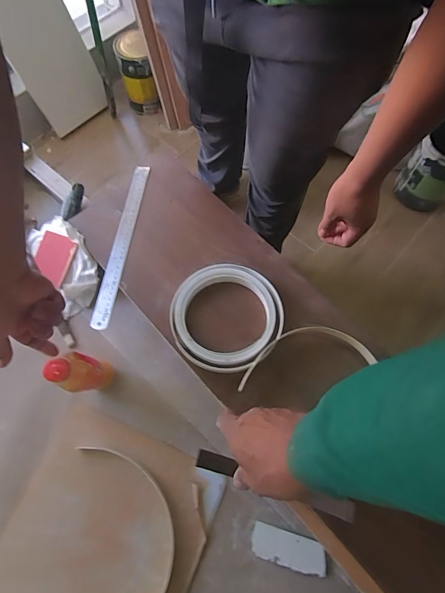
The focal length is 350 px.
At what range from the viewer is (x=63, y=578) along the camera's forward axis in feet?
1.58

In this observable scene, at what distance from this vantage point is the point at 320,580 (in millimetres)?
478

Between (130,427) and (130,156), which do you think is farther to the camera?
(130,156)

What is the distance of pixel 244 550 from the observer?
1.641 ft

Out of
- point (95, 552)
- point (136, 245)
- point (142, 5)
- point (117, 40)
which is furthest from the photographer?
point (117, 40)

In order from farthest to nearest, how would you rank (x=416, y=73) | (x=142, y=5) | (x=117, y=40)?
(x=117, y=40) → (x=142, y=5) → (x=416, y=73)

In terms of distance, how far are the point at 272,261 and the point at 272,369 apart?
7.48 inches

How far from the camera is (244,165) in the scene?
3.552ft

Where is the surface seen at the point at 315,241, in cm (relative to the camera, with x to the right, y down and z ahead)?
(29.3, -17.3, 110.2)

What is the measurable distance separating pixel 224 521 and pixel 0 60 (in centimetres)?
60.1

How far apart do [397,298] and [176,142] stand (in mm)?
930

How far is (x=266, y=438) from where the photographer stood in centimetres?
32.6

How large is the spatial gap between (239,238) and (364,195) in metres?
0.22

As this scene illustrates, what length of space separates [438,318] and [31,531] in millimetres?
1037

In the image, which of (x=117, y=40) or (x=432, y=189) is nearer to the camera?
(x=432, y=189)

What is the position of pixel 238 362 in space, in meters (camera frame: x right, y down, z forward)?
(0.024, 0.099, 0.519)

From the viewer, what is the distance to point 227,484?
0.53 m

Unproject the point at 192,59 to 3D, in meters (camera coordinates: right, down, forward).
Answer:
(-0.043, -0.334, 0.489)

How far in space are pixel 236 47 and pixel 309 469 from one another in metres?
0.51

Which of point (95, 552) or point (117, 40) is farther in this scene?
point (117, 40)

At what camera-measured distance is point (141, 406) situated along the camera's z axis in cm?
58.0

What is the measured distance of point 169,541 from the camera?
1.603 feet

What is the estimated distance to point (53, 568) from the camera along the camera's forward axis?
1.599ft
